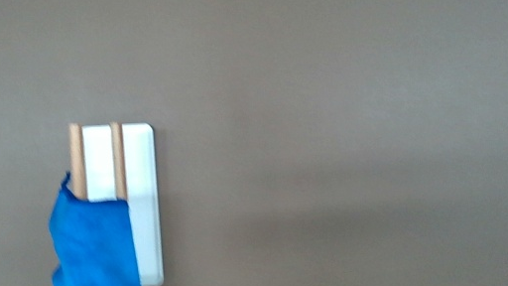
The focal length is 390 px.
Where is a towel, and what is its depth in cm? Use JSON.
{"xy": [90, 231], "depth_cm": 42.5}
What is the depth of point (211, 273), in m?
0.588
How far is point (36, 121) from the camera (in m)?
0.565
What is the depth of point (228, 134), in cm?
57.7
